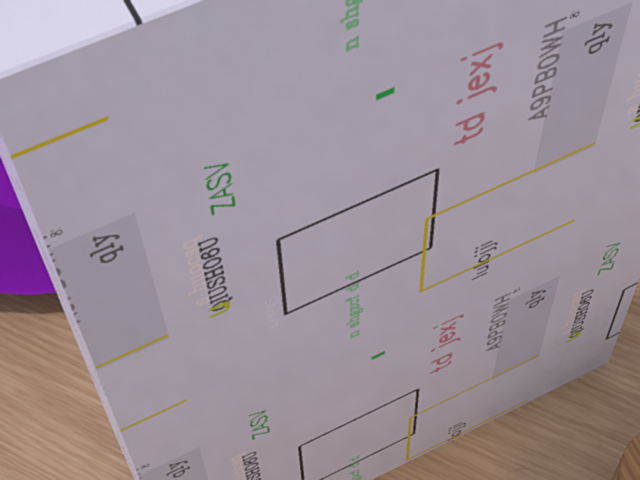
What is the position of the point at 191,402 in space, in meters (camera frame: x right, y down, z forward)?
(-0.039, 0.049, 0.377)

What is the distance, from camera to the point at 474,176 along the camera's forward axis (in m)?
0.35

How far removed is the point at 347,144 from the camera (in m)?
0.31

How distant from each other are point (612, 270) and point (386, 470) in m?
0.12

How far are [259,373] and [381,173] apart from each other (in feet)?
0.29

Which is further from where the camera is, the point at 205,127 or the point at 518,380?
the point at 518,380

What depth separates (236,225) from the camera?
1.027 ft

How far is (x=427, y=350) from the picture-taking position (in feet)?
1.41

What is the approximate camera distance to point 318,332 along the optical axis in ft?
1.25

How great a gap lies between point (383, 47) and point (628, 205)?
161mm

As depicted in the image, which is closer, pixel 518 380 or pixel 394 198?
pixel 394 198

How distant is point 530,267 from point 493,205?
54mm

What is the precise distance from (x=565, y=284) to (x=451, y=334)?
0.05 m

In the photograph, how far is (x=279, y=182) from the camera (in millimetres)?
307

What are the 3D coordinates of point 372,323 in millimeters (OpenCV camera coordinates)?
(16, 26, 394)

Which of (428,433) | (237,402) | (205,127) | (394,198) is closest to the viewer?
(205,127)

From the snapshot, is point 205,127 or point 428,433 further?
point 428,433

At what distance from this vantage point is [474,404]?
1.622ft

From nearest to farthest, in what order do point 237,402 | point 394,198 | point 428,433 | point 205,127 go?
point 205,127, point 394,198, point 237,402, point 428,433

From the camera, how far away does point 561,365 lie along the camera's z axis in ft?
1.66

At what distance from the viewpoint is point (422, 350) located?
429mm

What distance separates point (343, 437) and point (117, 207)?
0.20 meters

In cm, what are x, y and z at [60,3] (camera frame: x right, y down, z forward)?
(-5.0, -4.6, 24.4)
